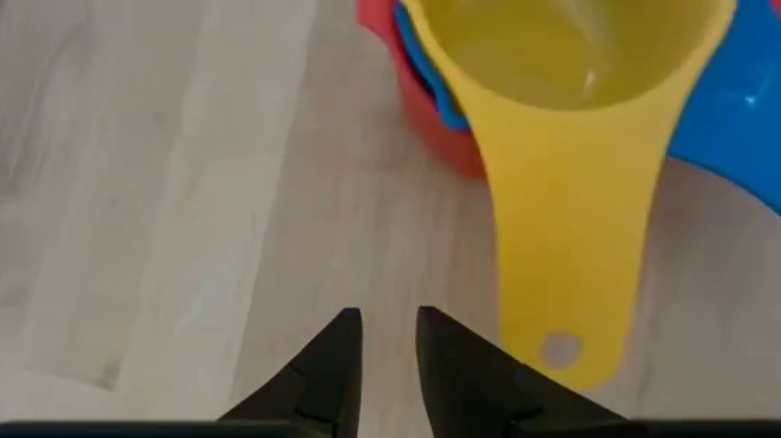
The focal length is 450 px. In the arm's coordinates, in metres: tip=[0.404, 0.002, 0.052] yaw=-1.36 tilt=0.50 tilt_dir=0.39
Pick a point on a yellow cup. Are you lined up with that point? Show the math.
Yellow cup: at (572, 71)
Where the gripper would land: (394, 330)
Gap right in the picture ≈ 0.056 m
Gap up in the picture ≈ 0.077 m
Picture right, in the arm's axes = (cos(yaw), sin(yaw)) = (cos(-1.36), sin(-1.36)) = (0.209, -0.978)
Picture up, in the arm's axes = (-sin(yaw), cos(yaw)) = (0.978, 0.209)
Move = gap right × picture right + gap up × picture up = 0.056 × (0.209, -0.978) + 0.077 × (0.978, 0.209) = (0.087, -0.039) m
Target = tip + move = (0.404, 0.002) + (0.087, -0.039) = (0.491, -0.037) m
Distance to move = √(0.087² + (-0.039)²) = 0.095 m
Lined up (within 0.02 m)? 0.095 ≥ 0.02, so no
